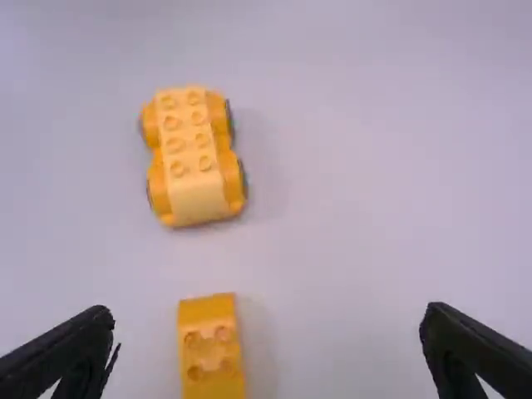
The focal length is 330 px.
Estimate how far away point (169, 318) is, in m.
0.200
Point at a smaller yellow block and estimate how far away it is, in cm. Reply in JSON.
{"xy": [210, 346], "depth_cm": 15.9}
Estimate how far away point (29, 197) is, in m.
0.225
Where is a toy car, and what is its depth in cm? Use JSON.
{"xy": [193, 153], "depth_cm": 19.8}
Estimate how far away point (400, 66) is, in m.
0.288
